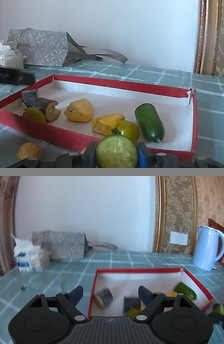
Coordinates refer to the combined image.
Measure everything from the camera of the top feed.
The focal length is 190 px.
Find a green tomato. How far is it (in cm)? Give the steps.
Location: (129, 130)
Edge pixels: (115, 125), (139, 135)
Size in pixels = √((139 - 115)² + (135 - 125)²) = 26 px
True size ≈ 3.3 cm
Depth = focal length · true size / size in pixels = 190 · 3.3 / 26 = 24.1 cm
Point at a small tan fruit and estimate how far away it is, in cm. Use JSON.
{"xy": [29, 151], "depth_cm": 19.8}
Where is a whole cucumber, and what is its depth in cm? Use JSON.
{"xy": [149, 125], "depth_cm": 24.7}
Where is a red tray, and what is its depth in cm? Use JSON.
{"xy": [122, 86], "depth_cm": 38.5}
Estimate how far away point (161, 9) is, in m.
0.710
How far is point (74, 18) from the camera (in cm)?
86.2
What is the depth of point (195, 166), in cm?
8.3
